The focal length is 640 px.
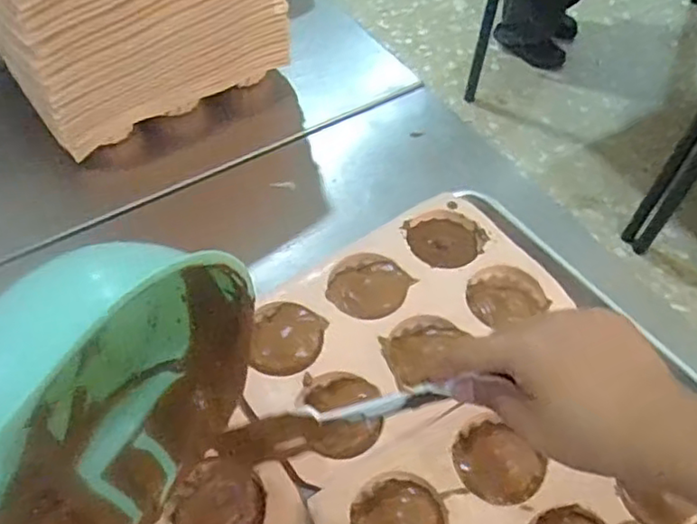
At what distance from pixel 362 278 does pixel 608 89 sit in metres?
1.757

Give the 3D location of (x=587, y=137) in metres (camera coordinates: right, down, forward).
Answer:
(0.641, -0.333, 1.726)

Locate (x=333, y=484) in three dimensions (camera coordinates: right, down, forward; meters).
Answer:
(-0.011, 0.161, 0.465)

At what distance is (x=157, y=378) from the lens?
41.2 centimetres

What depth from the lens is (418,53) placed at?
2.103m

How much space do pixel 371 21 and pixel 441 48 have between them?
0.984 feet

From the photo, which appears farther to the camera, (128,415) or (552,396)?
(128,415)

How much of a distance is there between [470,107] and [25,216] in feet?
4.813

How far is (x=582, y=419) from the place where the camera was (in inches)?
12.63

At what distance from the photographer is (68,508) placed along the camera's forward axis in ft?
1.174

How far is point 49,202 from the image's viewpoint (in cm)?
74.1

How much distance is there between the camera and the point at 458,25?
2012mm

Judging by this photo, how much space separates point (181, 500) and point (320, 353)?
153 millimetres

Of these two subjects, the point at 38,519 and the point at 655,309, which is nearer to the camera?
the point at 38,519

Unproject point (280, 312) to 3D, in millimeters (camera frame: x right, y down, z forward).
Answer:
(-58, 43, 549)

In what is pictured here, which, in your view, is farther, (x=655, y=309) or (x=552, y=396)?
(x=655, y=309)

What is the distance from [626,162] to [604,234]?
0.269m

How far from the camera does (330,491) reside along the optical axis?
1.520 ft

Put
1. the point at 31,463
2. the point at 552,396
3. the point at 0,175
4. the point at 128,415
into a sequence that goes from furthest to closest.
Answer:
the point at 0,175, the point at 128,415, the point at 31,463, the point at 552,396

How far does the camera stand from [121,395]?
1.321 ft

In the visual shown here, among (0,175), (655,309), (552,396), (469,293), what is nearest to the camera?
(552,396)

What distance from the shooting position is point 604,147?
67.20 inches

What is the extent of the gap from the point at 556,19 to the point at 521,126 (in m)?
0.368
